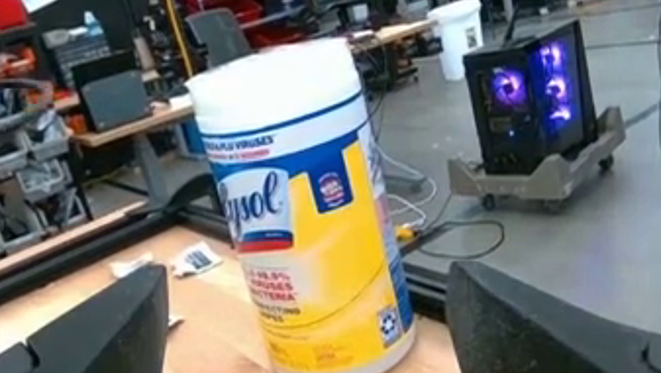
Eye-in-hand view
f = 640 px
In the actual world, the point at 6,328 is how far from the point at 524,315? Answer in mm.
Roughly 667 millimetres in a straight line.

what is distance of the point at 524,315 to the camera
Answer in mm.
Around 86 millimetres.

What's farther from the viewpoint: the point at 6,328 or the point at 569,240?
That's the point at 569,240.

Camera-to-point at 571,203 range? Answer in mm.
2546 millimetres, roughly.

